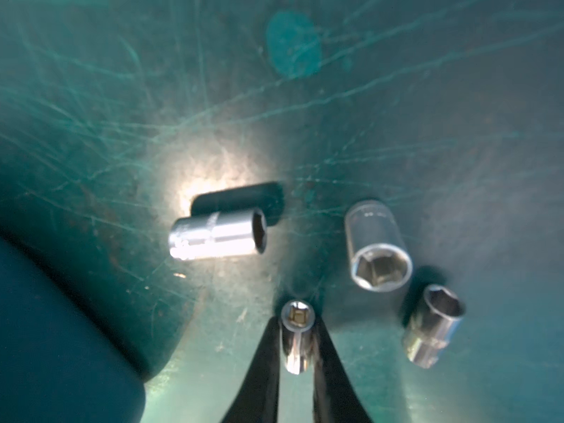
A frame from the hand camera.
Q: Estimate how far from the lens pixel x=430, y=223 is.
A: about 6.8 centimeters
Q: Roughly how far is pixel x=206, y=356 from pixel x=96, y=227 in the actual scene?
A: about 7.4 centimeters
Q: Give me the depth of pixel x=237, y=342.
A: about 10.9 centimeters
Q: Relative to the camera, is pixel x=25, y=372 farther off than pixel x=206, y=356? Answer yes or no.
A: no
